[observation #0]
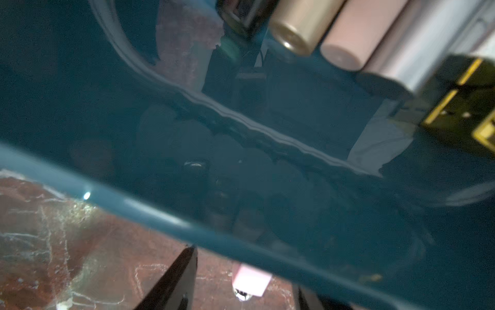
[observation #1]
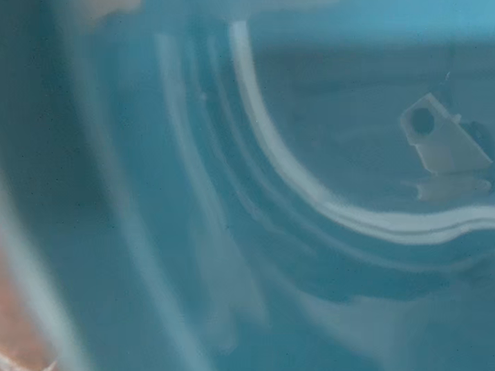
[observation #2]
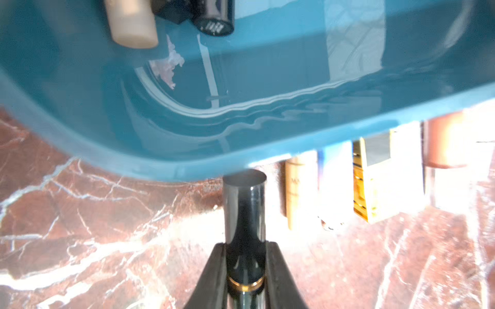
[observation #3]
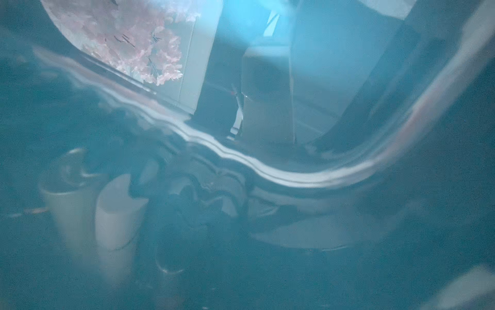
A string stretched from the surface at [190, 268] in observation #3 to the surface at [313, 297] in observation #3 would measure 42mm.
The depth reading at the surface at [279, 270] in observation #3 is 62mm.
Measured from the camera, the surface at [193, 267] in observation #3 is 59mm away.
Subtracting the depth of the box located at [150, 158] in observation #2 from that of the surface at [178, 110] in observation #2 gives 51mm.
